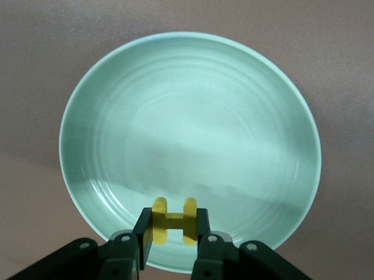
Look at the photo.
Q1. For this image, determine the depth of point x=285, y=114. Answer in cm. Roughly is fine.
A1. 16

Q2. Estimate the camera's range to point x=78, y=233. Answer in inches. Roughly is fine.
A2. 9

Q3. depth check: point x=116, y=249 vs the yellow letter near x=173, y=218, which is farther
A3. yellow letter near x=173, y=218

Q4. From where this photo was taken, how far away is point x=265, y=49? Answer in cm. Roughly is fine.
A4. 16

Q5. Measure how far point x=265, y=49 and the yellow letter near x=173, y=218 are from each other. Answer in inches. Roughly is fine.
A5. 5

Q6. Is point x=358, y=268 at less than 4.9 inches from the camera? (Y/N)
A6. N.

